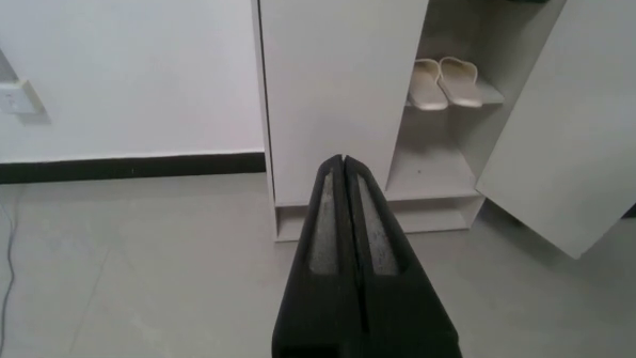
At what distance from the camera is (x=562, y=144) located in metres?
0.589

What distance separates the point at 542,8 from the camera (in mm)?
570

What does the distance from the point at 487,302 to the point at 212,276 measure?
58.8 centimetres

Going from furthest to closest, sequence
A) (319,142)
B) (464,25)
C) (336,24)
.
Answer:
1. (464,25)
2. (319,142)
3. (336,24)

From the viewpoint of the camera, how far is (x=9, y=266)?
0.756 metres

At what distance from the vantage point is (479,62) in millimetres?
768

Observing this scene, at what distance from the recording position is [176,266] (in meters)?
0.767

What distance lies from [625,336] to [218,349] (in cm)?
80.7

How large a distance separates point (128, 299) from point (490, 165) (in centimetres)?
79.0

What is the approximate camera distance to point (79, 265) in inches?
29.93

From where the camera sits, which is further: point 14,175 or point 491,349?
point 14,175

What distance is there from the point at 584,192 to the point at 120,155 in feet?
3.319

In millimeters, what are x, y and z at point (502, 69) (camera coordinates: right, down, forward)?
(359, -212, 686)

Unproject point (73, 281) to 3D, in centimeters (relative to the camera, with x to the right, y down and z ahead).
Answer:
(-52.2, 21.8, 73.3)

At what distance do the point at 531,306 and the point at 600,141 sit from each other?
1.244 feet

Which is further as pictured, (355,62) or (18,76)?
(18,76)

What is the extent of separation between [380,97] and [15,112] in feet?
2.609

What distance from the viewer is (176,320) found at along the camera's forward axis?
2.239ft

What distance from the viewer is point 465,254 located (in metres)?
0.820

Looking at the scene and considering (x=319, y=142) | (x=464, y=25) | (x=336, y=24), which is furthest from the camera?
(x=464, y=25)

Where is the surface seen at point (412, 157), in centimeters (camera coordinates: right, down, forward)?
(22.8, -5.1, 85.0)

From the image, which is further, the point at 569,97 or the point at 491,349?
the point at 491,349

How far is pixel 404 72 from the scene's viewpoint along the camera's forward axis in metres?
0.540
